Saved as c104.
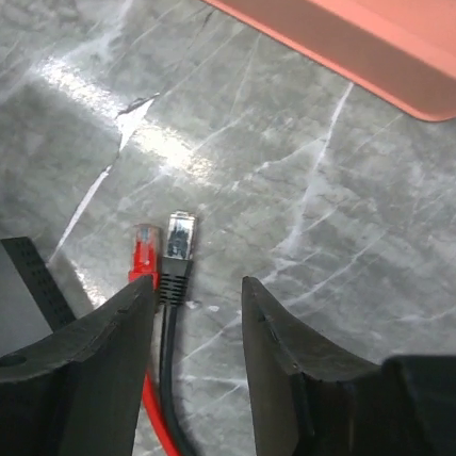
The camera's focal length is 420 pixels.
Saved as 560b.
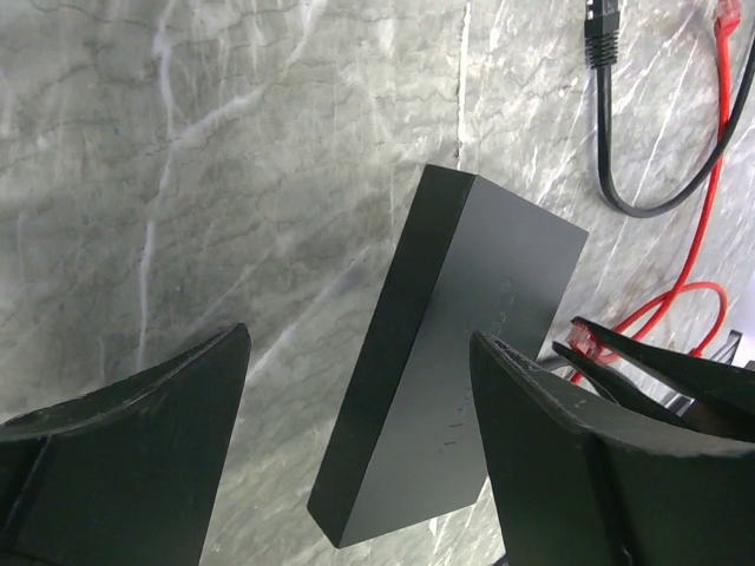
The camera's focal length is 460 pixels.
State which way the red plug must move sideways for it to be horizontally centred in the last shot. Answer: Left
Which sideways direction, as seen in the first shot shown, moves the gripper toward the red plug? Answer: Left
